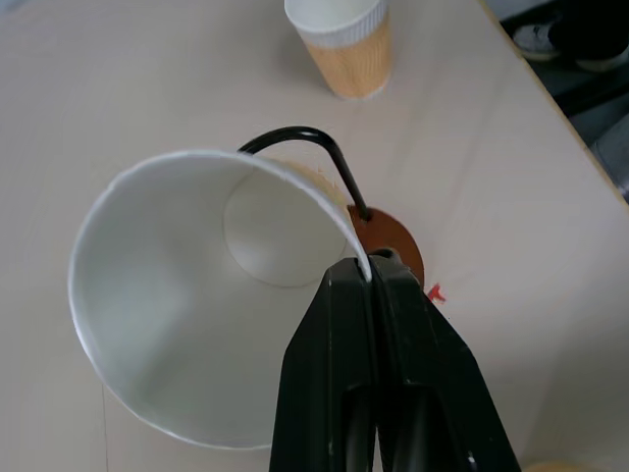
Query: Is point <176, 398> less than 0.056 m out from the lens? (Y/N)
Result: N
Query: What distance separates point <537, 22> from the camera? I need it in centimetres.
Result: approx. 104.0 cm
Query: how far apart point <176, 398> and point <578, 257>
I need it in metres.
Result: approx. 0.251 m
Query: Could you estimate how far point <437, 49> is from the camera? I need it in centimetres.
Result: approx. 32.6 cm
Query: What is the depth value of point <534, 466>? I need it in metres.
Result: approx. 0.220 m
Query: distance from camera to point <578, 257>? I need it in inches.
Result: approx. 9.8 in
